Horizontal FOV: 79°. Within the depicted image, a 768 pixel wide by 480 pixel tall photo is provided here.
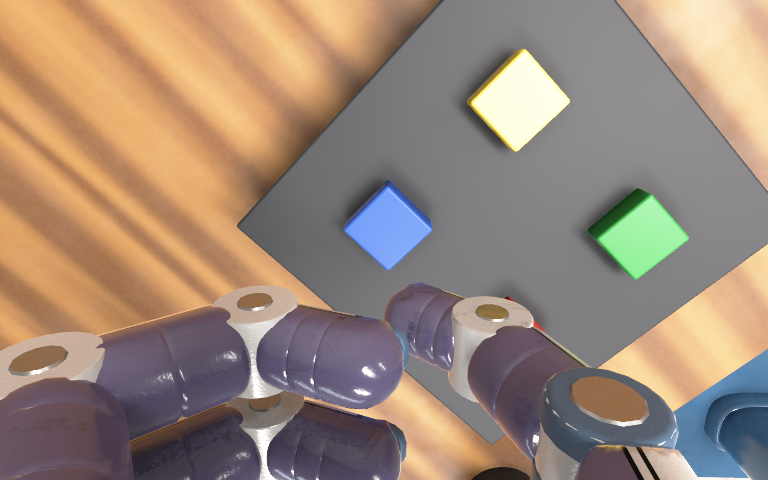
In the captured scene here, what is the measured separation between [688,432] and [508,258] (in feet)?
3.099

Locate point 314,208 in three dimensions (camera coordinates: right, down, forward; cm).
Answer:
(-4.3, -1.9, 28.6)

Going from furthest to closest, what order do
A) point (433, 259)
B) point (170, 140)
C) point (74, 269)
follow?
point (74, 269) → point (170, 140) → point (433, 259)

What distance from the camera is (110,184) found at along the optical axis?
1.080 ft

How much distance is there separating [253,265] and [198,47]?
0.151 meters

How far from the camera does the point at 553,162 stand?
0.271 metres

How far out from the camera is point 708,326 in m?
0.349

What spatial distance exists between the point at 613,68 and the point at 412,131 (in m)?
0.113

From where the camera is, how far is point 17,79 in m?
0.307

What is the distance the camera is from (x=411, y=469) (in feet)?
1.330

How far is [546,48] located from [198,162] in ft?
0.761

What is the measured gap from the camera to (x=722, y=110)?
298 millimetres

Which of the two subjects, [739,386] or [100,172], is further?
[739,386]

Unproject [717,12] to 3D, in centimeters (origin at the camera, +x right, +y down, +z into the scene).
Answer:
(20.0, -13.6, 28.0)

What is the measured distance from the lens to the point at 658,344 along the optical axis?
14.01 inches

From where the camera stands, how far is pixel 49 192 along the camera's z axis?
333 mm

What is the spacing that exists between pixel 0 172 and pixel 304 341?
14.28 inches

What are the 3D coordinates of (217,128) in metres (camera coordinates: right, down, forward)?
(-0.112, -0.075, 0.313)

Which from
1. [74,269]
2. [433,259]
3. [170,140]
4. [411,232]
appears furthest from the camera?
[74,269]

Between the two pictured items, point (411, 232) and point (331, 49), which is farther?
point (331, 49)

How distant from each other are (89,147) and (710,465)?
1233mm

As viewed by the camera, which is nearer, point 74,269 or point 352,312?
point 352,312

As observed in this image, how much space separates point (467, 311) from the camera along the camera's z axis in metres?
0.108
